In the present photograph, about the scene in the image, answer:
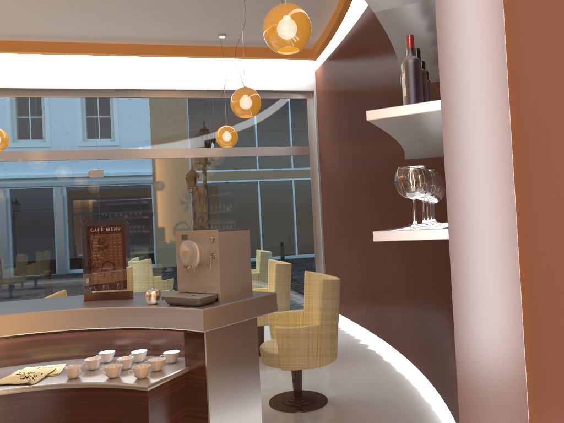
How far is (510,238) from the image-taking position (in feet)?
4.93

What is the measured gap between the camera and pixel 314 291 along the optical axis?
427 cm

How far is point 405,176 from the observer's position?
1.68 metres

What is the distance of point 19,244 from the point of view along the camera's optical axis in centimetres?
678

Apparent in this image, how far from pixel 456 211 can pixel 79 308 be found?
175 cm

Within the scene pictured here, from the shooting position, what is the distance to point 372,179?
5.51 metres

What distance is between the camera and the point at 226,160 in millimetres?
7431

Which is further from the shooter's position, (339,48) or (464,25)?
(339,48)

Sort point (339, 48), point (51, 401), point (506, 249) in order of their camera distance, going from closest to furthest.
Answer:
point (506, 249), point (51, 401), point (339, 48)

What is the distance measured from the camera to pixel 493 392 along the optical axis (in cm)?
153

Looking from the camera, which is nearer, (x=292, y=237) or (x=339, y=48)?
(x=339, y=48)

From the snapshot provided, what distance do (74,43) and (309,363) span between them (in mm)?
5337

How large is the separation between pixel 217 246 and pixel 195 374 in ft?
1.92

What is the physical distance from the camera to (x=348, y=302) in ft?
21.8

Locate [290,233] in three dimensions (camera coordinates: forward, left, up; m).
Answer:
(7.60, -0.13, -0.34)

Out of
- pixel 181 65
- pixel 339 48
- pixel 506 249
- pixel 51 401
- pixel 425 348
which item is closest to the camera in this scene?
pixel 506 249

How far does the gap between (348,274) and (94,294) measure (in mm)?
4436

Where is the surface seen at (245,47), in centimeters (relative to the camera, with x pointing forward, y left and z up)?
(701, 52, 235)

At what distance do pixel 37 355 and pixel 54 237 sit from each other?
192 inches

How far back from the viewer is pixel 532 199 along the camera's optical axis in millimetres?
1843

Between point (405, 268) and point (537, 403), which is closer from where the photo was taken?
point (537, 403)

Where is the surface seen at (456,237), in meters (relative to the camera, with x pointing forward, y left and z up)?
(1.57, -0.56, -0.08)

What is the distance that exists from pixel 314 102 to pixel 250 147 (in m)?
1.25
